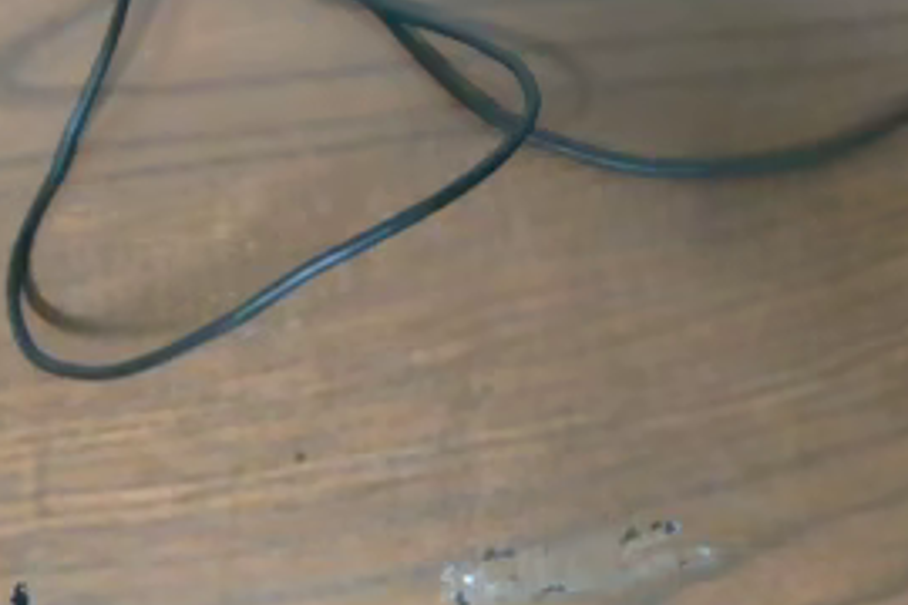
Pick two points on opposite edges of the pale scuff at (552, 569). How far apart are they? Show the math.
Physical size ≈ 8.1 cm
Opposite edges: (441, 590), (705, 541)
Size in pixels = sqrt((705 - 441)^2 + (590 - 541)^2) = 269 px
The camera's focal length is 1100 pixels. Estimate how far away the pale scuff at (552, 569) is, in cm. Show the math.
Depth = focal length * physical size / size in pixels = 1100 * 8.1 / 269 = 33.1 cm
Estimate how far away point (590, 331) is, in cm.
34.7
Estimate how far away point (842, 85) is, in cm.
35.9
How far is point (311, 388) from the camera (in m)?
0.353
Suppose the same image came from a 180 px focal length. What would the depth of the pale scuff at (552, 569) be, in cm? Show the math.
Depth = focal length * physical size / size in pixels = 180 * 8.1 / 269 = 5.4 cm
